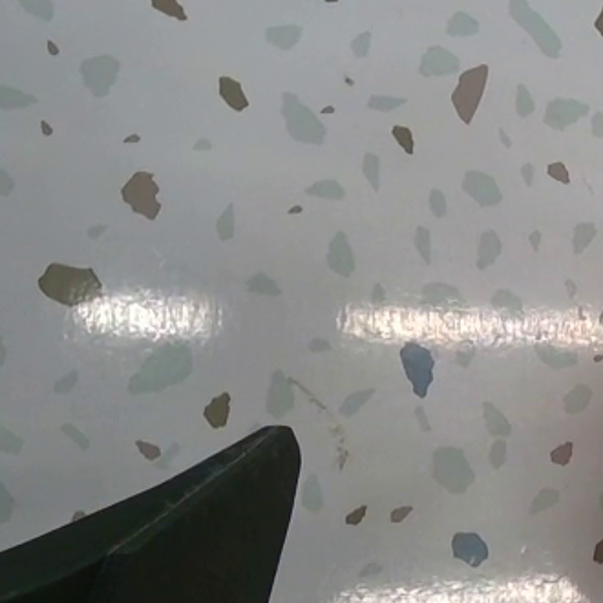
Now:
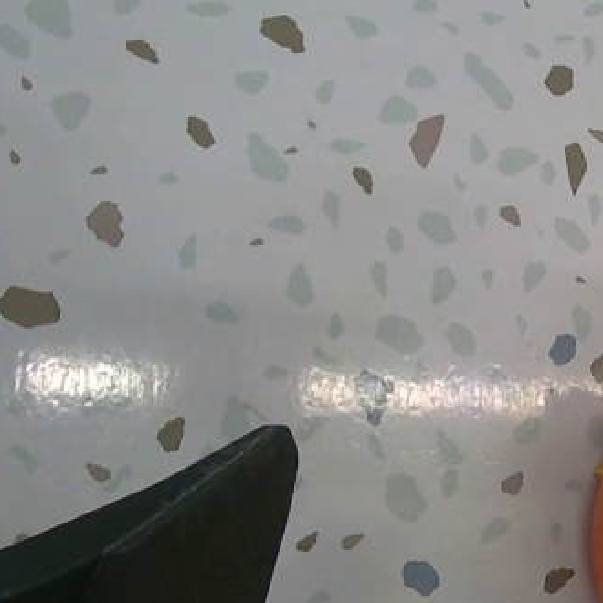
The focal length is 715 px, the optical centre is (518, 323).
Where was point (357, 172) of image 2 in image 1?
[397, 131]
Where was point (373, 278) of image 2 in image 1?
[416, 244]
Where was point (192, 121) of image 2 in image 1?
[224, 82]
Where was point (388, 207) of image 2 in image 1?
[430, 167]
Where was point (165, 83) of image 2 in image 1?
[194, 41]
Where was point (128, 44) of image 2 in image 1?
[154, 0]
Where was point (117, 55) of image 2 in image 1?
[143, 13]
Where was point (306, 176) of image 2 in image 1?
[344, 137]
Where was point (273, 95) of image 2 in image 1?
[307, 50]
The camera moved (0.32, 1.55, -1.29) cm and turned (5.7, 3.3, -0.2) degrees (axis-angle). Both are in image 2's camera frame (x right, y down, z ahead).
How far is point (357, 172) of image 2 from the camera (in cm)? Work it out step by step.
Same point in image 1: (397, 131)
Lens distortion: small
Corrected for the turn = (397, 131) rotated by (-5.7, -3.3, 0.2) degrees = (358, 203)
Disparity in y = 203 - 172 = 31 px
Pixels from centre = 203 - 323 = -120 px
Depth = (focal length * move down - pixels from centre * move ahead) / disparity = (715 * 1.55 - (-120) * (-1.29)) / 31 = (1108.25 - 154.8) / 31 = 953.45 / 31 = 30.8 cm
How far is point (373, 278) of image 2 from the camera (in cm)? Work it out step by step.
Same point in image 1: (416, 244)
Lens distortion: small
Corrected for the turn = (416, 244) rotated by (-5.7, -3.3, 0.2) degrees = (374, 315)
Disparity in y = 315 - 278 = 37 px
Pixels from centre = 315 - 323 = -8 px
Depth = (focal length * move down - pixels from centre * move ahead) / disparity = (715 * 1.55 - (-8) * (-1.29)) / 37 = (1108.25 - 10.32) / 37 = 1097.93 / 37 = 29.7 cm
